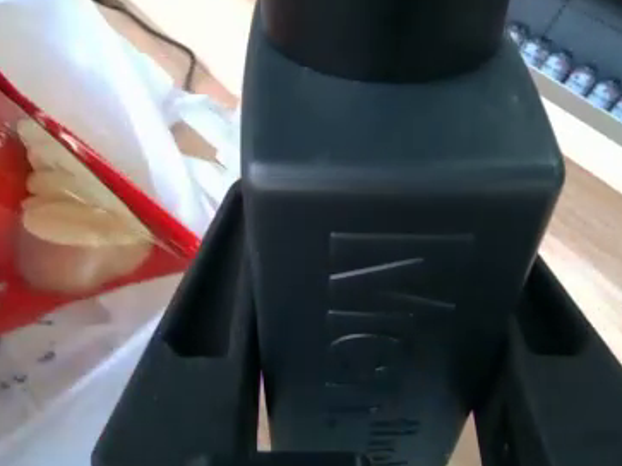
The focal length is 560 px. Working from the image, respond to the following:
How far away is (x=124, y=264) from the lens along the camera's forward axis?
0.19 meters

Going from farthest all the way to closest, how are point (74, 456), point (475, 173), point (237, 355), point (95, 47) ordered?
point (95, 47) → point (74, 456) → point (237, 355) → point (475, 173)

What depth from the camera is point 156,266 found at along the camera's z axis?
0.663 feet

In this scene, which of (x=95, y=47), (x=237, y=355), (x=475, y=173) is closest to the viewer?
(x=475, y=173)

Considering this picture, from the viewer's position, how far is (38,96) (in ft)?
0.73

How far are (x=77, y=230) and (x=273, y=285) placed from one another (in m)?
0.13

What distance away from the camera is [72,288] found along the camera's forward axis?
190 mm

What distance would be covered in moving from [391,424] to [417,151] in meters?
0.06

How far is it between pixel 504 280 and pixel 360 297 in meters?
0.02

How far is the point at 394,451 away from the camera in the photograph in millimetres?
106

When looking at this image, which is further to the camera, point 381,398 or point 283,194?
point 381,398

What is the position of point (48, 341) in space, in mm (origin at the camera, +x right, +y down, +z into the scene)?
(-96, 40, 207)

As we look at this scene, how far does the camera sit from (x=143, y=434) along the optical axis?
6.8 cm

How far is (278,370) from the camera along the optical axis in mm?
85

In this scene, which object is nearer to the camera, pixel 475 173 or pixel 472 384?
pixel 475 173

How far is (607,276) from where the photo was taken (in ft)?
1.18

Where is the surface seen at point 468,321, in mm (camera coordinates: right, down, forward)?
(21, 12, 75)

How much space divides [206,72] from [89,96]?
0.41 metres

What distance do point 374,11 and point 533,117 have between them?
22 mm

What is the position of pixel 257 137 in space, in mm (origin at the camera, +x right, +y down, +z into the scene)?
(-6, -10, 61)

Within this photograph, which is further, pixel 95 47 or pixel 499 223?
pixel 95 47

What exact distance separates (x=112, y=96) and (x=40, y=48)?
35 mm

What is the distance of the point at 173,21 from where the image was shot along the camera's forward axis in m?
0.65
